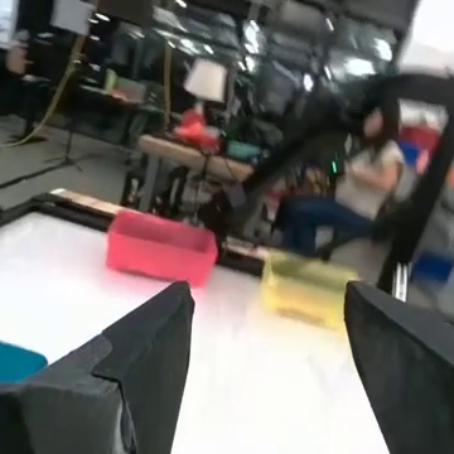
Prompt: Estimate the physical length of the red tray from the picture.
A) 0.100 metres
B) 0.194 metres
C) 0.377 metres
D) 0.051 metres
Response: B

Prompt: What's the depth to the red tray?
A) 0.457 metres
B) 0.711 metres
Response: B

